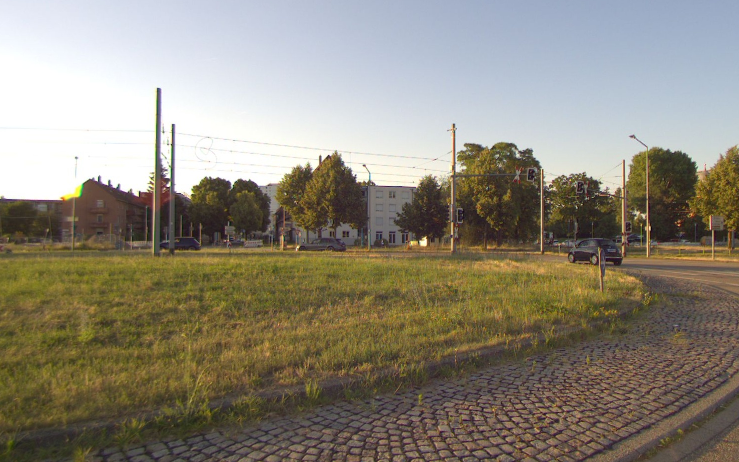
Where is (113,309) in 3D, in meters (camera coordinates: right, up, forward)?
(-3.68, -1.08, 7.27)

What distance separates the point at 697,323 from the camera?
740cm

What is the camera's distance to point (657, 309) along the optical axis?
8571 mm

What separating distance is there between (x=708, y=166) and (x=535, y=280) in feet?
149

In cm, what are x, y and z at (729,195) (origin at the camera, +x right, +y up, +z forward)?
(3306, 313, 4320)

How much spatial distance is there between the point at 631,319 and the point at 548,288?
2.23m

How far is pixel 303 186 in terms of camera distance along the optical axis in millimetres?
63245

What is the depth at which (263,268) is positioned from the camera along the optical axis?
14.2 meters

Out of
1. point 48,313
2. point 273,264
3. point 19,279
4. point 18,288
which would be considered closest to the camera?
point 48,313

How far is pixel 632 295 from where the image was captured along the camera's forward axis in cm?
946

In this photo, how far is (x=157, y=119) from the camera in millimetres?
25813

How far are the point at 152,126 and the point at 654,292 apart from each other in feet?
78.6

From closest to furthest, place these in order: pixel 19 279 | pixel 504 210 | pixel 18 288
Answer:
1. pixel 18 288
2. pixel 19 279
3. pixel 504 210

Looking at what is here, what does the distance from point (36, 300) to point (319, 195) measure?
180ft

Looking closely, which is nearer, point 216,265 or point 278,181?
point 216,265

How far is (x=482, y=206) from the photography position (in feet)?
175

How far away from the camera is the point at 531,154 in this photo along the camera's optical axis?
2459 inches

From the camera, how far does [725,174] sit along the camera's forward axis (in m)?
43.6

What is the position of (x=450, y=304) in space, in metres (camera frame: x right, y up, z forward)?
(1.36, -1.16, 8.07)

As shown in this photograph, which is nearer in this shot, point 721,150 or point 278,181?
point 721,150

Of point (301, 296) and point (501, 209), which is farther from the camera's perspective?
point (501, 209)

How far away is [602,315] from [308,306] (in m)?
4.70

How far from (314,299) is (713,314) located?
6950 millimetres
